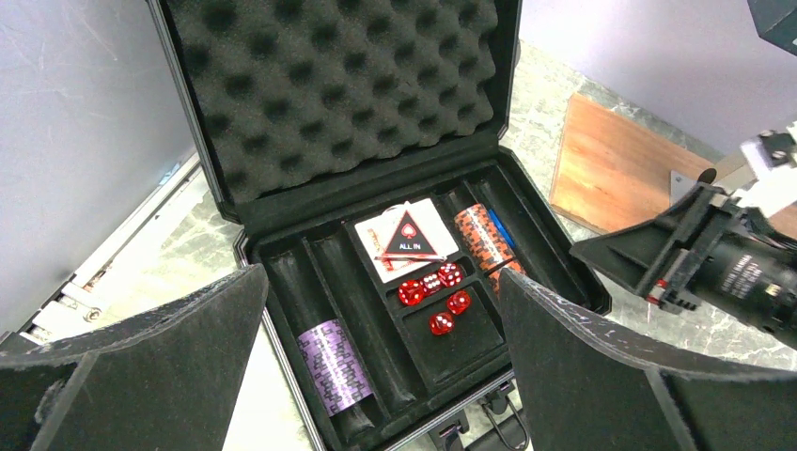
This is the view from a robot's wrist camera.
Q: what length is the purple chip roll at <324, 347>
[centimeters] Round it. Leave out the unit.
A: 7
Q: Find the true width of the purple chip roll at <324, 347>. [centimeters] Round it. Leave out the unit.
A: 4
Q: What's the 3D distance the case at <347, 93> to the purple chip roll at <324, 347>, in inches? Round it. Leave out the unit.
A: 9
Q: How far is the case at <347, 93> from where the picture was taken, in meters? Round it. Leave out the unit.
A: 0.36
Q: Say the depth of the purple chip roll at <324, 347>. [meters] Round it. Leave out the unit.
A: 0.33
